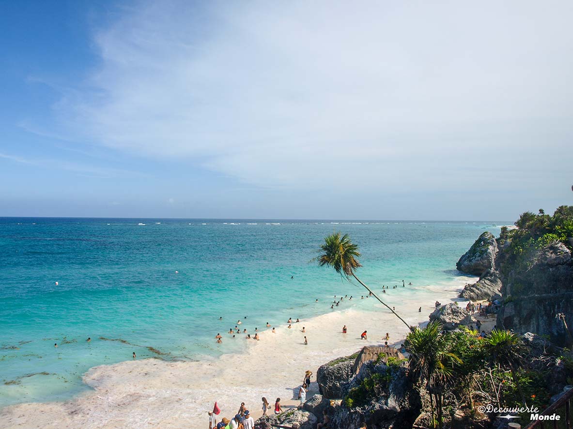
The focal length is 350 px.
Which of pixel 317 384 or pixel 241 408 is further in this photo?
pixel 317 384

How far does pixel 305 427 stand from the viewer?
15602 millimetres

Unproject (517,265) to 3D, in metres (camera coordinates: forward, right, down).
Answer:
(25.38, 16.63, 3.70)

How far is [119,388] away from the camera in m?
22.7

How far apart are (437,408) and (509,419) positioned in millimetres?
2335

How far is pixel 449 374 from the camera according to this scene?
38.7 ft

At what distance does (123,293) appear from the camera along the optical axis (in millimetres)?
46656

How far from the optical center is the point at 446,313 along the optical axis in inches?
1049

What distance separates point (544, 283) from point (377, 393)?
14.9 m

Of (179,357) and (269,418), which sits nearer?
(269,418)

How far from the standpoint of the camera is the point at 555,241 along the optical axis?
22625 millimetres

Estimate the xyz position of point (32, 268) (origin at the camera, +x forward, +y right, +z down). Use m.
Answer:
(62.78, -45.30, 9.60)

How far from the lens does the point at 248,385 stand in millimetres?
23469

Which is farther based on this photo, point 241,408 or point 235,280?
point 235,280

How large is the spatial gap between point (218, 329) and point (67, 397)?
549 inches

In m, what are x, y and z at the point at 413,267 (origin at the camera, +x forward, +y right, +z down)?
(69.88, 25.30, 10.58)

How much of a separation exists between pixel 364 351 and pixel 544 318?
11.4m

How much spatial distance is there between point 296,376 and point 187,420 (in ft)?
26.4

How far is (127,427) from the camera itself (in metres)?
18.8

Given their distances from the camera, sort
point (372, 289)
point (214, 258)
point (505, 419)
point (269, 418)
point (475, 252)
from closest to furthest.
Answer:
1. point (505, 419)
2. point (269, 418)
3. point (372, 289)
4. point (475, 252)
5. point (214, 258)

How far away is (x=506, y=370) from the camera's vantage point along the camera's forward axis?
13.8 meters

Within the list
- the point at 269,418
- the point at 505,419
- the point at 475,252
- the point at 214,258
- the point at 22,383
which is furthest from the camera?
the point at 214,258

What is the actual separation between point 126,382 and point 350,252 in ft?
56.7
